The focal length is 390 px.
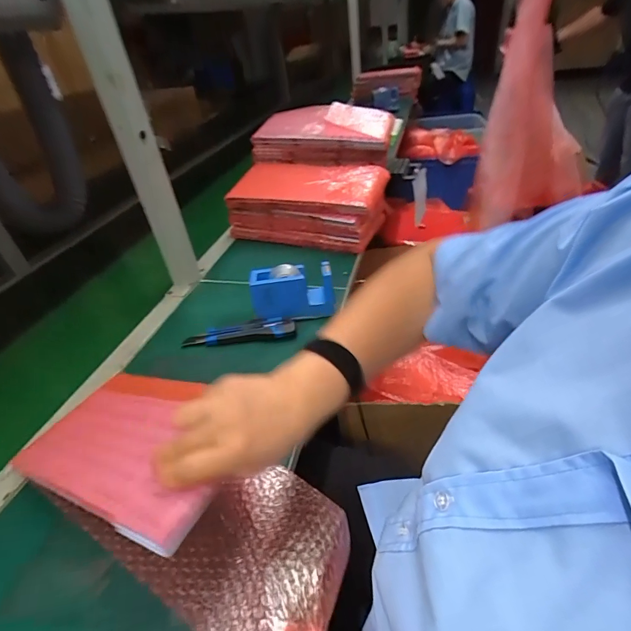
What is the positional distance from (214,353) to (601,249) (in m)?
0.51

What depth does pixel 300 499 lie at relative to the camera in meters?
0.41

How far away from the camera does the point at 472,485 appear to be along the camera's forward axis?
0.24 m

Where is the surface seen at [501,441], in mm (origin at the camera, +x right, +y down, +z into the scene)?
(112, 76, 238)

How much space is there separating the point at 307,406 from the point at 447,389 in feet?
2.99

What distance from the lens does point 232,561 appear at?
1.180ft

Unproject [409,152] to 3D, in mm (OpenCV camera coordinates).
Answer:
(583, -1014, 2439)

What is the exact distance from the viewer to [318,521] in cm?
39.3

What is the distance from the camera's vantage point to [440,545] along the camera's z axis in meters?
0.23

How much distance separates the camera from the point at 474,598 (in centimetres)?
19.6

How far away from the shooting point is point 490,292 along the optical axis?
0.34m

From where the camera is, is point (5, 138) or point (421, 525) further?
point (5, 138)

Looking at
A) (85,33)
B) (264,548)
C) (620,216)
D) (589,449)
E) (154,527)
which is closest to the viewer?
(589,449)

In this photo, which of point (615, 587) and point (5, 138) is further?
point (5, 138)

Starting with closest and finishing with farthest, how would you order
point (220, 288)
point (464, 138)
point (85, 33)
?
point (85, 33) < point (220, 288) < point (464, 138)

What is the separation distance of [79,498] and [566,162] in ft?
7.36

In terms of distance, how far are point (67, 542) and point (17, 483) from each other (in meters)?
0.13

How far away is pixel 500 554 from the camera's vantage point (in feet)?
0.66

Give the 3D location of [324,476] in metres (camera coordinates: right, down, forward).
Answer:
(0.015, 0.260, 0.634)

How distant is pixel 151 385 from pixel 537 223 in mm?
456

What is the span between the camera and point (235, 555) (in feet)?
1.19

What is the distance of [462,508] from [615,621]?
0.284 ft

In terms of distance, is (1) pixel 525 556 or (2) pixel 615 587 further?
(1) pixel 525 556
